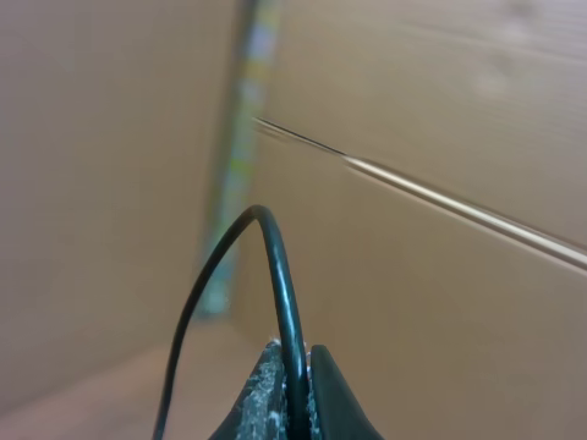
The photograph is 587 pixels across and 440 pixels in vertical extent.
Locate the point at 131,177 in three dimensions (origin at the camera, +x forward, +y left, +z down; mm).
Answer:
(600, 242, -63)

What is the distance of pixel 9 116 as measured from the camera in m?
0.452

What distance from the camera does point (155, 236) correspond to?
2.233 feet

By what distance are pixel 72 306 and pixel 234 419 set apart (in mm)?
648

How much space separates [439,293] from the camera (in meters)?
0.539

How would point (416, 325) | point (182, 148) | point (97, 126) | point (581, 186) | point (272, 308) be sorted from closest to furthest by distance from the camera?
1. point (581, 186)
2. point (97, 126)
3. point (416, 325)
4. point (182, 148)
5. point (272, 308)

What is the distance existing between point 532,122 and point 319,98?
0.300m

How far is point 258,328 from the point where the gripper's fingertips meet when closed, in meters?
0.755

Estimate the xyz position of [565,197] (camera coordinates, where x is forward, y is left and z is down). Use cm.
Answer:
(41.5, -29.4, -2.4)

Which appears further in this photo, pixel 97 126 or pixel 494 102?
pixel 97 126

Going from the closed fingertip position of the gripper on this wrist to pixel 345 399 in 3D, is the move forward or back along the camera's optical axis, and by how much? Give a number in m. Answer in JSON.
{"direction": "back", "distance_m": 0.029}

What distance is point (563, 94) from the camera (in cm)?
39.8

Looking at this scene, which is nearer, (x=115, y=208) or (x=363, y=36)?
(x=363, y=36)

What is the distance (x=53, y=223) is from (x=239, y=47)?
0.387m

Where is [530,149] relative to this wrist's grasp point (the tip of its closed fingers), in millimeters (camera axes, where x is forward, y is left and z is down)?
(333, -259, -112)

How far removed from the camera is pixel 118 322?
69.1 centimetres

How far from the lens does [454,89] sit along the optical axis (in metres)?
0.470

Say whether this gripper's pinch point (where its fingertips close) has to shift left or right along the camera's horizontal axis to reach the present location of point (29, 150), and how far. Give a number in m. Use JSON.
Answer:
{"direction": "left", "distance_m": 0.319}

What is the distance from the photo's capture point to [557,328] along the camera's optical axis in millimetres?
451

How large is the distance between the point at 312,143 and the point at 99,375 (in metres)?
0.525

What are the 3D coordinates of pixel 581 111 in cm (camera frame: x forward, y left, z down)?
(39.1, -29.4, -11.0)

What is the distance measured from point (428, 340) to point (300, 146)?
0.356 meters

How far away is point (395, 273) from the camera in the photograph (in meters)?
0.577

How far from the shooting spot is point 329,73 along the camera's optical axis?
1.927ft

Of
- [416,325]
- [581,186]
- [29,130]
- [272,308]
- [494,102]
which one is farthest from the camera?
[272,308]

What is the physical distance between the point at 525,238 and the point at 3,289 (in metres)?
0.656

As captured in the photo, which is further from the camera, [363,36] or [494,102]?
[363,36]
